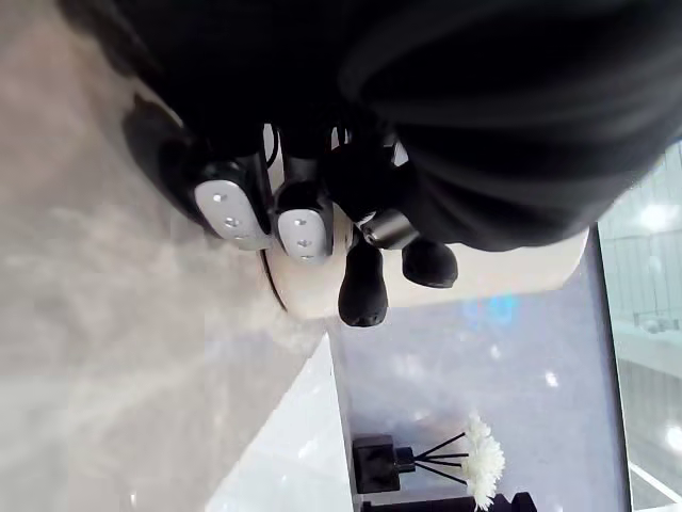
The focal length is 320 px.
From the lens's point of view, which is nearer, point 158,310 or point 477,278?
point 158,310

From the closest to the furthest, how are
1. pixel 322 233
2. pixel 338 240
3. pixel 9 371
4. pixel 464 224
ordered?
pixel 9 371
pixel 464 224
pixel 322 233
pixel 338 240

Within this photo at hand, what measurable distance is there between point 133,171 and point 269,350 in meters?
0.101

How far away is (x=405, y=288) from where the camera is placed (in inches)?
5.49

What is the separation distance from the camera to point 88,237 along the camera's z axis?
6.3 cm

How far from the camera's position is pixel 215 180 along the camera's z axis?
8.4 centimetres

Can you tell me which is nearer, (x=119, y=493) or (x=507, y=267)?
(x=119, y=493)

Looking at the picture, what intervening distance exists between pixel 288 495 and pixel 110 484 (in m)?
0.245

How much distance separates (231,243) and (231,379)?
0.162 ft

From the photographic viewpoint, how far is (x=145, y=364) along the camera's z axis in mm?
77

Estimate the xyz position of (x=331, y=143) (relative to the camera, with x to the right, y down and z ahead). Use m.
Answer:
(-0.006, -0.038, 0.097)

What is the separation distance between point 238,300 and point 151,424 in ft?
0.167

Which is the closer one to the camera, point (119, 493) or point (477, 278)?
point (119, 493)

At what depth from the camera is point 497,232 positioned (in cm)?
6.7

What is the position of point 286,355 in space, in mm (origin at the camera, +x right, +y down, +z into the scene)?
(-36, 48, 181)

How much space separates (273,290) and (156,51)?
0.363ft

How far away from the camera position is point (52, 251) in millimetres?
56

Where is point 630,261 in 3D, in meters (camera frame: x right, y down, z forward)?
(0.317, -0.010, 0.364)

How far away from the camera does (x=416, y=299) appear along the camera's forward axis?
145 millimetres

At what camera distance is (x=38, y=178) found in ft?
0.174

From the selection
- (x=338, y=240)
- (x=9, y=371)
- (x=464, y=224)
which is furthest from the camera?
(x=338, y=240)

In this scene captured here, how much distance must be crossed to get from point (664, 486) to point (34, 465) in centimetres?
56.6

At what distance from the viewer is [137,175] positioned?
0.075 m
